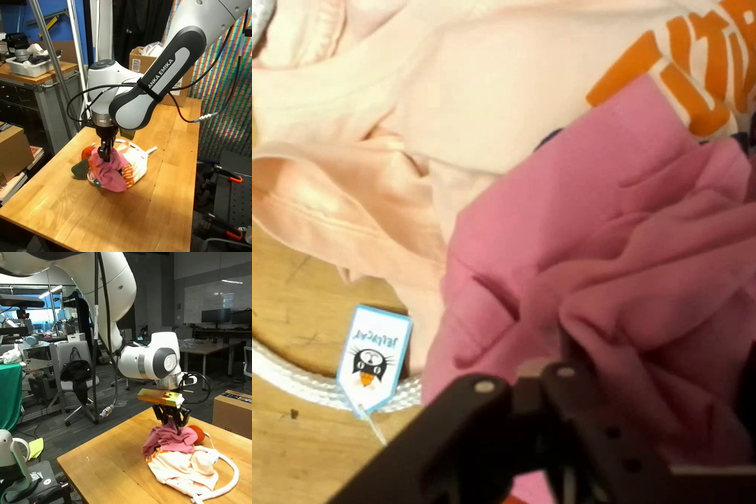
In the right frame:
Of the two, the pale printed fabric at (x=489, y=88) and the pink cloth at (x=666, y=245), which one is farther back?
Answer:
pale printed fabric
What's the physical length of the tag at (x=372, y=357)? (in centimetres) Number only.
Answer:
5.5
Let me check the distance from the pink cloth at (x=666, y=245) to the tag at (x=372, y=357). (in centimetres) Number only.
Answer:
18.7
